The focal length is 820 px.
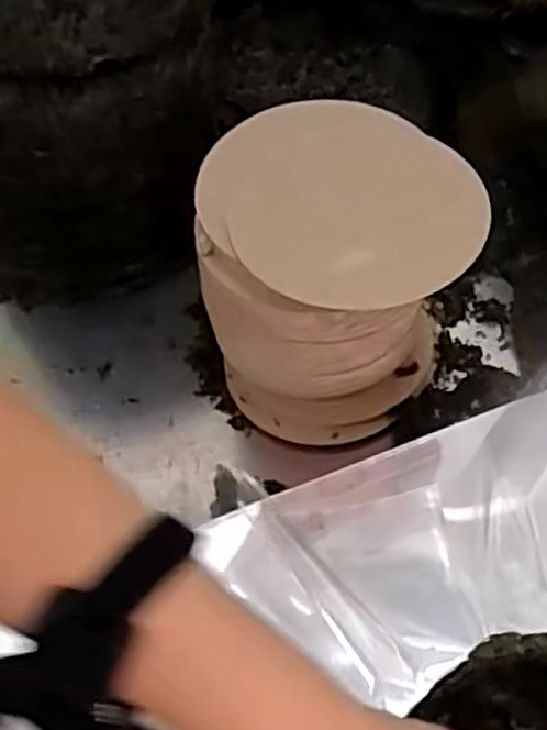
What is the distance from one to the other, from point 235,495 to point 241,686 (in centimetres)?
24.3

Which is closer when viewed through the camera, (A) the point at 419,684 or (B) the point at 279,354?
(A) the point at 419,684

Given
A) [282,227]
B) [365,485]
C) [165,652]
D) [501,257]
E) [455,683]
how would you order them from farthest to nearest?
[501,257]
[365,485]
[282,227]
[455,683]
[165,652]

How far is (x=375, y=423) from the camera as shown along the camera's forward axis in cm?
54.2

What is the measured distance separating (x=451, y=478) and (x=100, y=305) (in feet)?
1.010

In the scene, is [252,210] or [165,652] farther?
[252,210]

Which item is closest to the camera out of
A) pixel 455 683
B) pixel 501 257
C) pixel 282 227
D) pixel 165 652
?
pixel 165 652

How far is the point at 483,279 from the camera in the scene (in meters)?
0.619

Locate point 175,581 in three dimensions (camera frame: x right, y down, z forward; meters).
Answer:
(-0.034, 0.076, 0.296)

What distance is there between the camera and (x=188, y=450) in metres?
0.555

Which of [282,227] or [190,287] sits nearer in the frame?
[282,227]

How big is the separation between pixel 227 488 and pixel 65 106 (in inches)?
10.14

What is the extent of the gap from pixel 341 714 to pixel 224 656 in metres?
0.047

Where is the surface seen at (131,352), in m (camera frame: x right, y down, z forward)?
(-0.102, -0.010, 0.617)

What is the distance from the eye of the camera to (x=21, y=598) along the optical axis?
29.3 cm

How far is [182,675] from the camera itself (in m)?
0.286

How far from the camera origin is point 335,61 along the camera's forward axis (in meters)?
0.782

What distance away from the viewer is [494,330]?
1.946 ft

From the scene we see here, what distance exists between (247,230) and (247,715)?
0.246 meters

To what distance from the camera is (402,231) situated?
1.380ft

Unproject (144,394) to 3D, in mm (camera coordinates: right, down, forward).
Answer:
(-88, 20, 588)

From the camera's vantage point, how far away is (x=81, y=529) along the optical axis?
0.293 m

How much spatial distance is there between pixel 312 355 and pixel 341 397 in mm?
84
